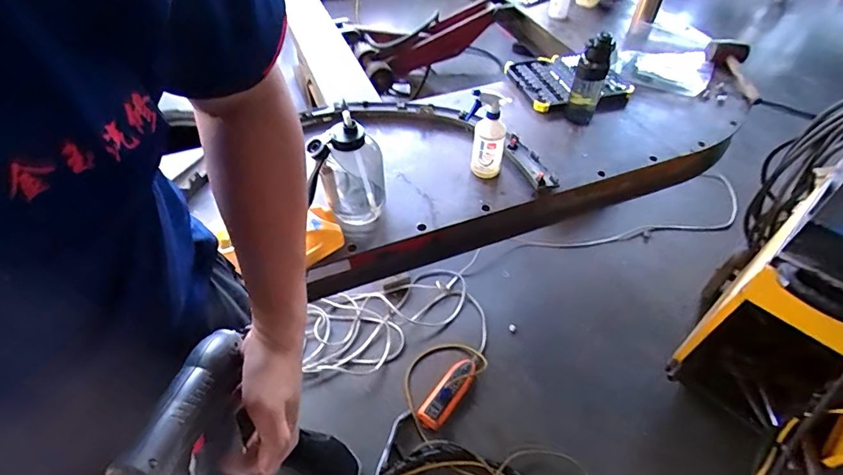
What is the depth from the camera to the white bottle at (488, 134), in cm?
102.7
